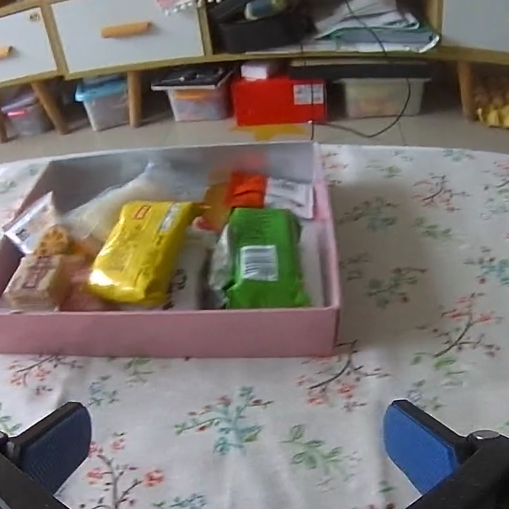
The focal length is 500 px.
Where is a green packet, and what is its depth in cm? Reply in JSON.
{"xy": [265, 238], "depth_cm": 32.7}
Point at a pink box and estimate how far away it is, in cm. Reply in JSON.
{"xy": [72, 177], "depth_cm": 44.4}
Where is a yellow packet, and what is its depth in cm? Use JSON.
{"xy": [136, 262], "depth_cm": 30.5}
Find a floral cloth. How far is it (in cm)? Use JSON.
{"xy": [479, 310], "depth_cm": 31.8}
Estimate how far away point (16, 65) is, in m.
1.118
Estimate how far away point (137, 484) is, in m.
0.260
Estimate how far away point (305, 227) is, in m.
0.397
